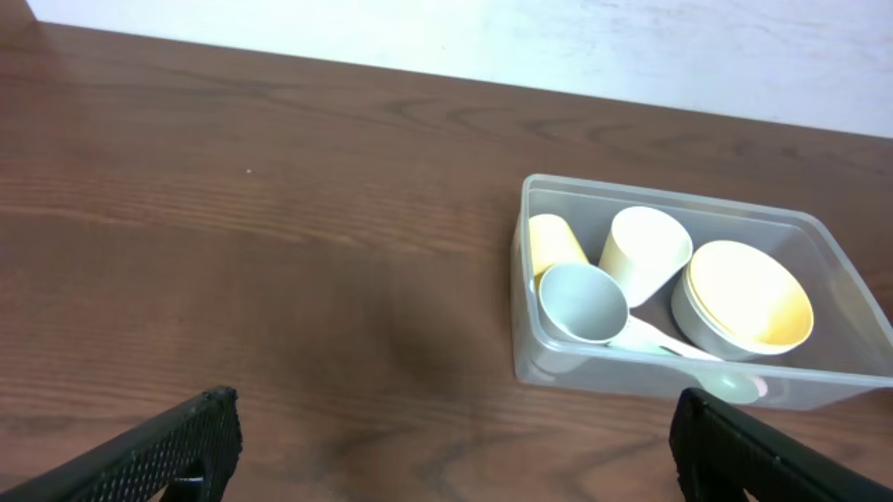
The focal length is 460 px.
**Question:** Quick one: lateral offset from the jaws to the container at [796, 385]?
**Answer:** 274 millimeters to the right

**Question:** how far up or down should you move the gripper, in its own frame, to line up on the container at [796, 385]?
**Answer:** 179 millimeters down

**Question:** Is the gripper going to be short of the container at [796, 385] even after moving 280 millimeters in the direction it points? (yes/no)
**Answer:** no

